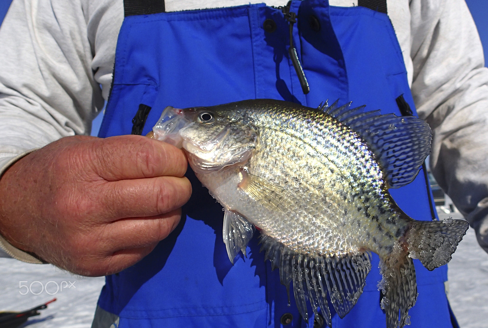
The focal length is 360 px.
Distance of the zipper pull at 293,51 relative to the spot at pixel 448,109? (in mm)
That's roughly 194 mm.

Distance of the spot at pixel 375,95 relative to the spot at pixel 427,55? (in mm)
That's roughly 126 mm.

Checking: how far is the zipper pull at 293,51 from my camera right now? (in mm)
Maybe 271 mm.

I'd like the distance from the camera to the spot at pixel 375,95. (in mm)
Depth: 294 mm.

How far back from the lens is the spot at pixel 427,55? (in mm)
About 372 mm.

